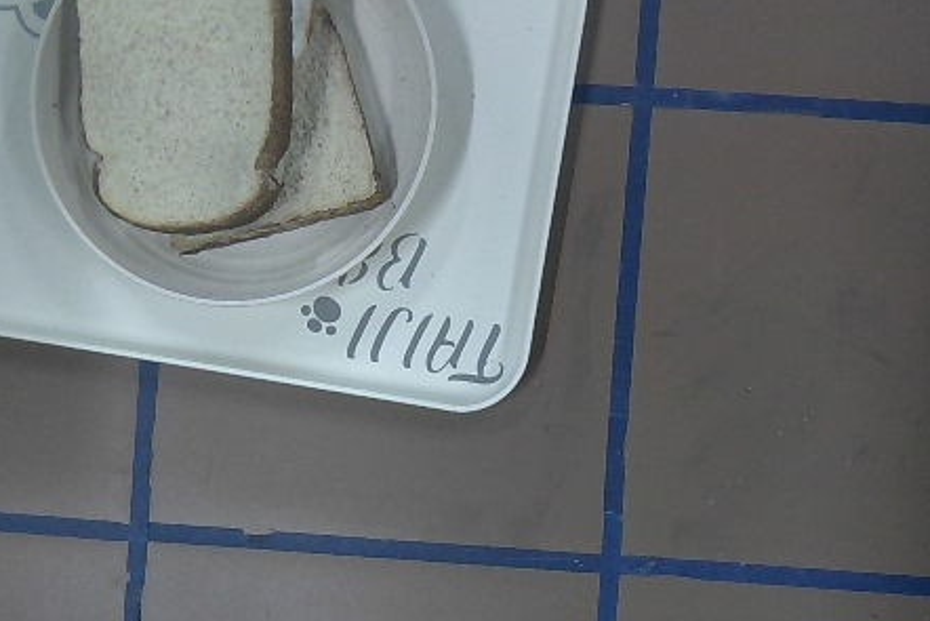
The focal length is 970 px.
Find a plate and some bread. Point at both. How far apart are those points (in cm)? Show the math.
Plate: pixel (379, 24), depth ≈ 50.0 cm
Bread: pixel (184, 28), depth ≈ 45.4 cm
Gap in the image plane ≈ 8.7 cm
Depth gap = 50.0 − 45.4 = 4.6 cm
Straight-line distance = √(gap in the image plane² + depth gap²) = √(8.7² + 4.6²) = 9.8 cm
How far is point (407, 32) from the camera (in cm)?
49.9
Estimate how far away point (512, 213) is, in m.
0.498
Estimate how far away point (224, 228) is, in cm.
46.9
